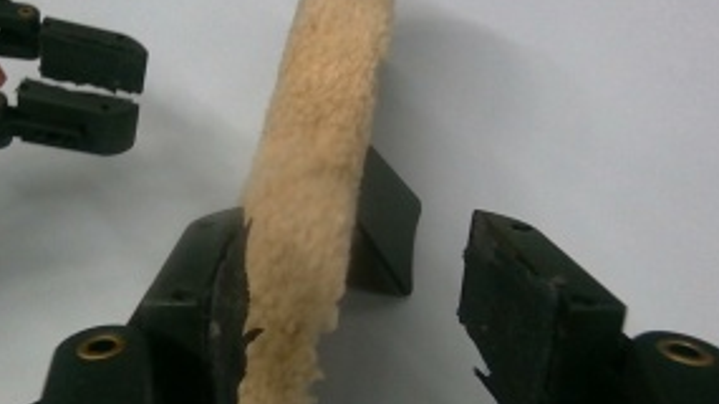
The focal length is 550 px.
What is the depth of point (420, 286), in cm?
24.9
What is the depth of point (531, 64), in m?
0.313
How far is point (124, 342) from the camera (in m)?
0.070
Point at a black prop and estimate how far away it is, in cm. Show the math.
Position in the image: (387, 223)
Endpoints: (380, 292), (393, 169)
Apparent size = √((393 − 380)² + (292 − 169)²) = 124 px
Actual size ≈ 5.8 cm
Depth = focal length × actual size / apparent size = 550 × 5.8 / 124 = 25.7 cm
